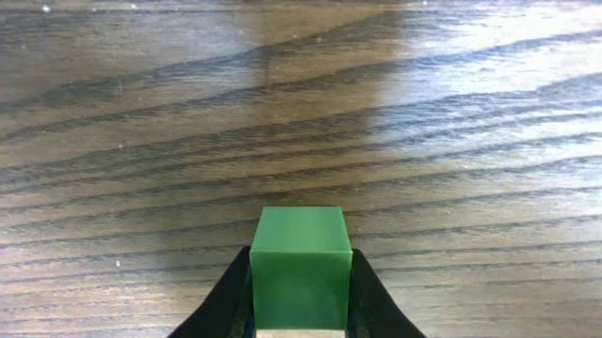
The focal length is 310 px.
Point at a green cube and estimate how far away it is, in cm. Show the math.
Pixel: (302, 248)
Edge pixels: (251, 268), (350, 268)
Span in pixels = 350 - 251 = 99 px
True span ~ 2.5 cm
Depth = focal length * true span / span in pixels = 310 * 2.5 / 99 = 7.8 cm
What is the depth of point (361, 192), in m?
0.100
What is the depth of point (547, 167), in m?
0.095
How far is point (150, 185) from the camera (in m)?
0.103
